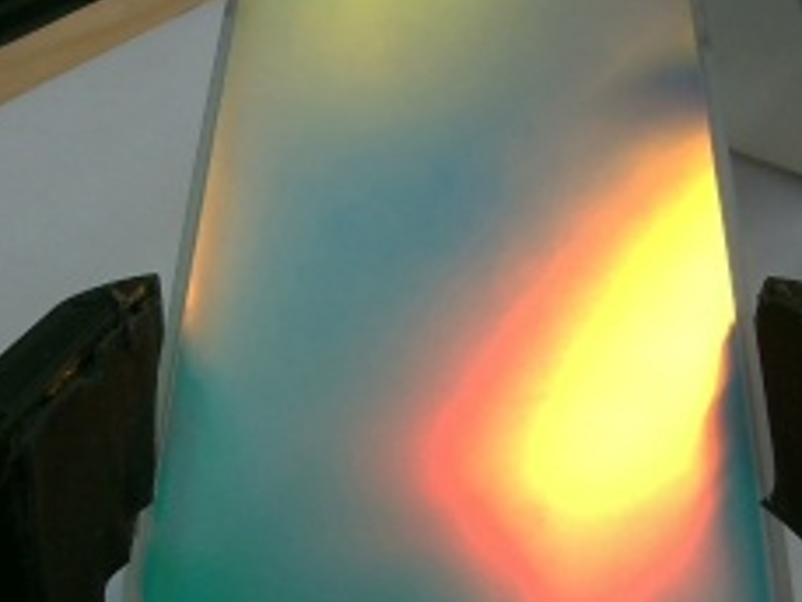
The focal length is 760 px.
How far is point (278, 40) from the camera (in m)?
0.104
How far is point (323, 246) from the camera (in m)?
0.092
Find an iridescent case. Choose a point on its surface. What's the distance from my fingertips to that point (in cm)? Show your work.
Where the fingertips would meet: pixel (450, 348), depth ~ 11.4 cm
Iridescent case: pixel (460, 526), depth ~ 8.1 cm
Ahead = object depth - fingertip depth = 8.1 - 11.4 = -3.3 cm
Right of the fingertips ~ -0.2 cm
Down from the fingertips ~ 1.7 cm
Distance = sqrt(ahead**2 + right**2 + down**2) = sqrt((-3.3)**2 + (-0.2)**2 + 1.7**2) = 3.7 cm
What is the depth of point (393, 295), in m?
0.090
